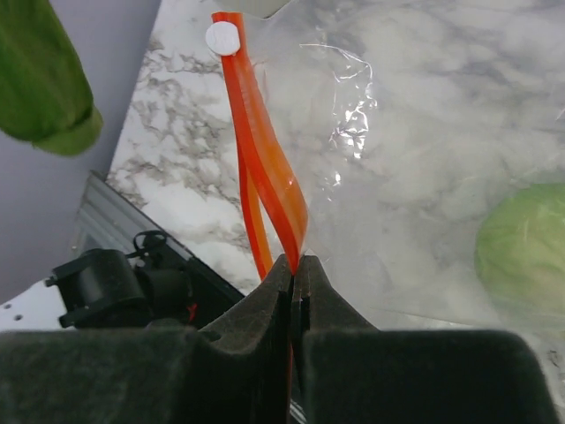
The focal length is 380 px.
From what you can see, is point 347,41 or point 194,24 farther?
point 194,24

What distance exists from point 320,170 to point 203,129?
189mm

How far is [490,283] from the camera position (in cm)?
28.0

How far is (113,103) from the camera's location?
63.1 cm

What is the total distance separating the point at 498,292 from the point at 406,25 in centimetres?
25.1

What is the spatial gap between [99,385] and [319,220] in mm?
367

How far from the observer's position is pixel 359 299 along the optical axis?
1.195ft

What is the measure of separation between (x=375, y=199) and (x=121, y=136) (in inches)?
17.43

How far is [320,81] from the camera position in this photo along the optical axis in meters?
0.402

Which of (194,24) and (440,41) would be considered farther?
(194,24)

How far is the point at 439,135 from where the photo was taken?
324 millimetres

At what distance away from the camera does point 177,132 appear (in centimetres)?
53.7

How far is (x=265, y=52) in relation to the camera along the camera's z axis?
449 mm

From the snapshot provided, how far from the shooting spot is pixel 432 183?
0.326 meters

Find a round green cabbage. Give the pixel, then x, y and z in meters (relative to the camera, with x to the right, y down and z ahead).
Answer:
(564, 253), at (0.194, 0.028, 0.244)

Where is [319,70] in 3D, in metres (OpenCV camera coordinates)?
(0.039, -0.150, 0.403)

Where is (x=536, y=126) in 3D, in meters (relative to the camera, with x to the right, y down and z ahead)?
(0.197, -0.066, 0.280)

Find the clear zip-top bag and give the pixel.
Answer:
(433,132)

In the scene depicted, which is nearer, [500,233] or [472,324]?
[500,233]

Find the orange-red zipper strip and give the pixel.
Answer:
(270, 177)
